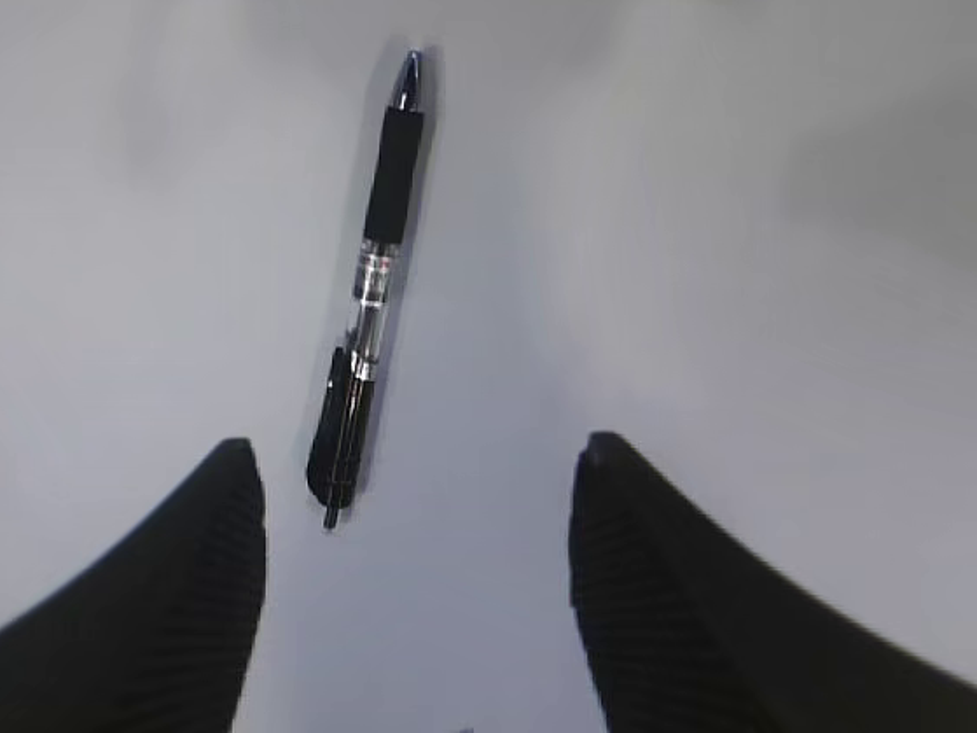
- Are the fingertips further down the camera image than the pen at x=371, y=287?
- Yes
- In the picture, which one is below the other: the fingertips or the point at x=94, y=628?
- The point at x=94, y=628
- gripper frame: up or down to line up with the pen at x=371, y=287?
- Down
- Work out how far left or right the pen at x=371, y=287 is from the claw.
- Left by 0.4 inches
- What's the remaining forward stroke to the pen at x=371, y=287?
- Approximately 4.9 inches
